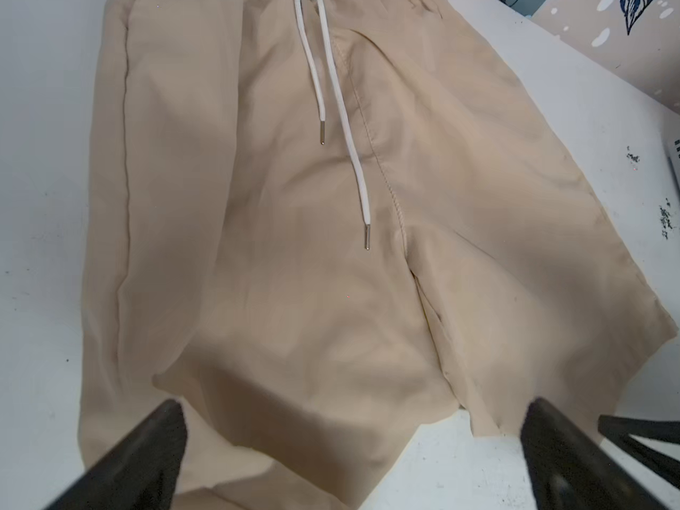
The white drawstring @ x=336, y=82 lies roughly 29.7cm from the fingertips.
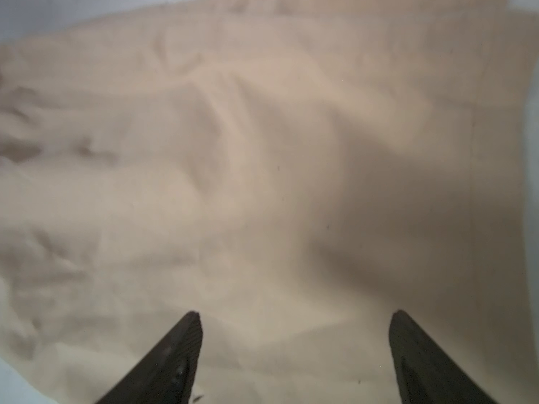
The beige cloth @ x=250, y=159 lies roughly 11.5cm from the fingertips.
